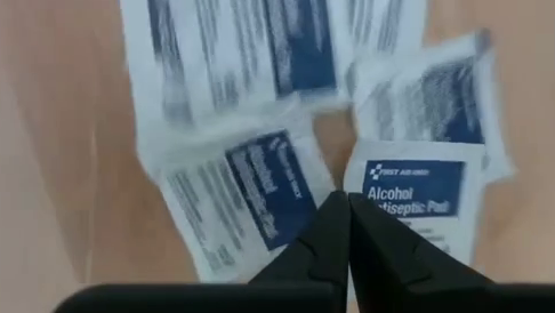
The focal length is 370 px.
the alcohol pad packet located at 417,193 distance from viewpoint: 4.6 in
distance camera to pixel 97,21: 4.0 in
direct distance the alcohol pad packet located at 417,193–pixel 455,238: 0.9 in
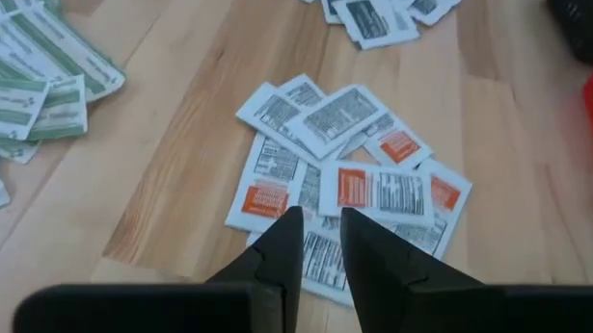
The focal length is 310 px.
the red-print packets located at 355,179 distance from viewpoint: 6.7 in
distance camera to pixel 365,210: 6.5 in
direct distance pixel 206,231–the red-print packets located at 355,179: 3.2 in
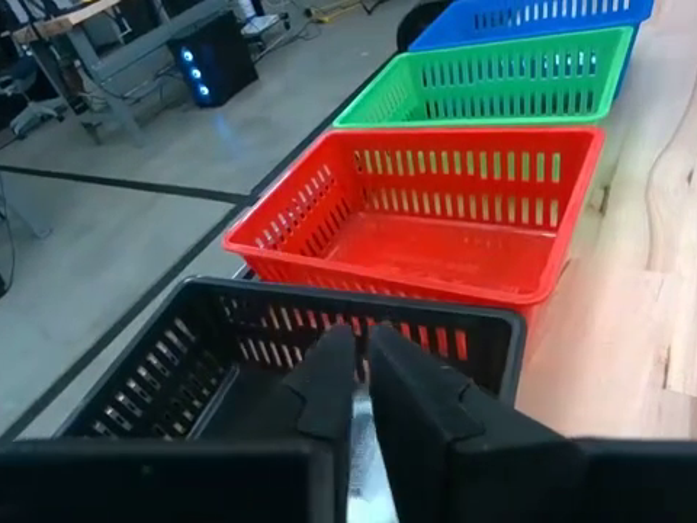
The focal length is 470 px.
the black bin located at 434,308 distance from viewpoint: 6.5 in
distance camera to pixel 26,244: 101.4 in
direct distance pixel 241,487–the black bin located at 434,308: 5.4 in
